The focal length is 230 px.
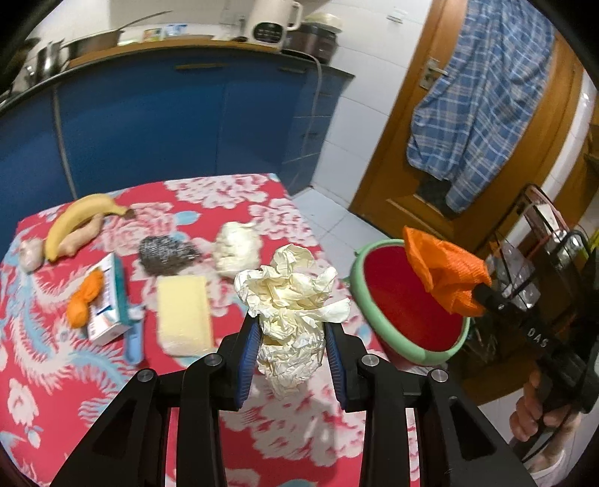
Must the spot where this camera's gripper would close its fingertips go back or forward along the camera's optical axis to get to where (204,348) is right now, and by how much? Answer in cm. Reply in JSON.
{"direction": "forward", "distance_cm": 5.3}

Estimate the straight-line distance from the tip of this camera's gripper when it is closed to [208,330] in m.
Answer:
0.109

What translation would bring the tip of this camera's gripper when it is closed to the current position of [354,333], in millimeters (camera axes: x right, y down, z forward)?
(69, 53, 115)

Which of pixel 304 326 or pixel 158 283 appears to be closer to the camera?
pixel 304 326

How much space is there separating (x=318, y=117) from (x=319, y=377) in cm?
115.3

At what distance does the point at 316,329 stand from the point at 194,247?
198mm

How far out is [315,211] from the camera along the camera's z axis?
1317 mm

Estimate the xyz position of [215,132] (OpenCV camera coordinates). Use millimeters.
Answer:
(-243, -381, 613)

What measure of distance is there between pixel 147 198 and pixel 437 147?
115.9cm

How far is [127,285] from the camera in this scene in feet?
0.700

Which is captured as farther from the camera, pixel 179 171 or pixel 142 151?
pixel 179 171

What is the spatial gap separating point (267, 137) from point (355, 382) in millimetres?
922

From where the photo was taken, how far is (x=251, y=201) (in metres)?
0.362

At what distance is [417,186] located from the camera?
1054 millimetres

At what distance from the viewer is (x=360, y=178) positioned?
1.256 meters

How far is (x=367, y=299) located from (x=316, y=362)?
209 mm

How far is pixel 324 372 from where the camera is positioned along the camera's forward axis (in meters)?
0.209

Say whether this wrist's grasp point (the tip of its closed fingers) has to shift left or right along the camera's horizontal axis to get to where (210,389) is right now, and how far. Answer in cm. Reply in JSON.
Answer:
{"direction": "left", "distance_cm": 2.6}

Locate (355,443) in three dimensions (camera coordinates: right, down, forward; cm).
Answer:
(5.9, 17.9, 16.1)

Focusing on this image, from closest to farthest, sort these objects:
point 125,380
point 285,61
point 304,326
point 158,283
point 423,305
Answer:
point 304,326
point 125,380
point 158,283
point 423,305
point 285,61

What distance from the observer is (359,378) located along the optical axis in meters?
0.072

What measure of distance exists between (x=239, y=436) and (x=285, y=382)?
0.112m

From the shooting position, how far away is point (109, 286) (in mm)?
172

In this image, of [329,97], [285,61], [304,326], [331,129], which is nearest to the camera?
[304,326]

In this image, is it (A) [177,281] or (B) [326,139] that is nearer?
(A) [177,281]

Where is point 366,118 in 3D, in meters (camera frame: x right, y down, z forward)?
(0.385, -0.732, 1.032)

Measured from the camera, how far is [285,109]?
78.7 cm
